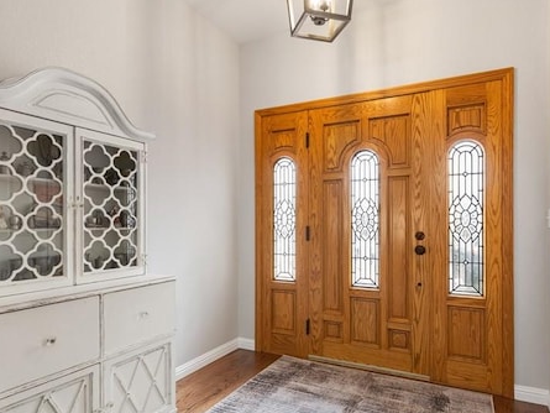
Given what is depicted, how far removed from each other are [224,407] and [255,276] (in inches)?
52.6

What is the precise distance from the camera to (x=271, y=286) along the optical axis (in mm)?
3432

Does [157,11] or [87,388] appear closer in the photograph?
[87,388]

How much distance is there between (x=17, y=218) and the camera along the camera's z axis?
1677 millimetres

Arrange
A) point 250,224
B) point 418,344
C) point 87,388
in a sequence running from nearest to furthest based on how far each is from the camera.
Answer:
point 87,388 < point 418,344 < point 250,224

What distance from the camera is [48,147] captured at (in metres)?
1.81

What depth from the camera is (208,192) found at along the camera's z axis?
10.7ft

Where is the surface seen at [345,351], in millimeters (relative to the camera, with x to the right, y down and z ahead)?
(613, 1264, 3059)

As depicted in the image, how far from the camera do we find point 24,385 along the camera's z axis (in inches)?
57.3

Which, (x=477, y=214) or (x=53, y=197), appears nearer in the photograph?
(x=53, y=197)

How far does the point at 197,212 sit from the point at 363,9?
87.7 inches

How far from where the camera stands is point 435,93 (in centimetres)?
279

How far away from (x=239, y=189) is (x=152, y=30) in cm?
153

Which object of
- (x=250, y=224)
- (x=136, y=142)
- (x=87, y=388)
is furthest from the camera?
(x=250, y=224)

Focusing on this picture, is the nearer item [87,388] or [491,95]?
[87,388]

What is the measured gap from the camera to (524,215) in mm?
2466

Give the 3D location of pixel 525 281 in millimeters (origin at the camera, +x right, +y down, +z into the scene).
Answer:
(1752, 524, 2447)

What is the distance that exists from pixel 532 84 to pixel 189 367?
333 centimetres

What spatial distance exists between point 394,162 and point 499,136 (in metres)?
0.74

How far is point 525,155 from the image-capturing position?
247cm

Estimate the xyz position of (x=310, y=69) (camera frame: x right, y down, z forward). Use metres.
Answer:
(0.33, -1.23, 3.32)

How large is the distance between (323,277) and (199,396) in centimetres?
137

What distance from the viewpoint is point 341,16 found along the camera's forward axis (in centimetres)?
173
